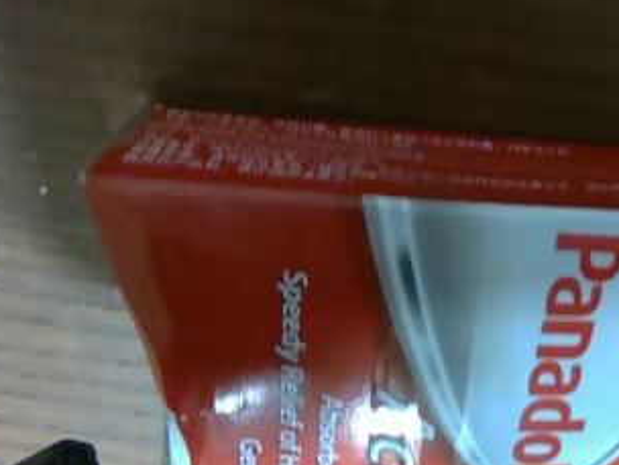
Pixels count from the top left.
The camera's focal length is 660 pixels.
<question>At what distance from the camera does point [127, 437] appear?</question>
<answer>About 0.137 metres</answer>
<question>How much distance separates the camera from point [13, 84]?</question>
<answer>About 0.104 metres</answer>
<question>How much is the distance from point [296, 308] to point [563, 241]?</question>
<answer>About 0.031 metres</answer>
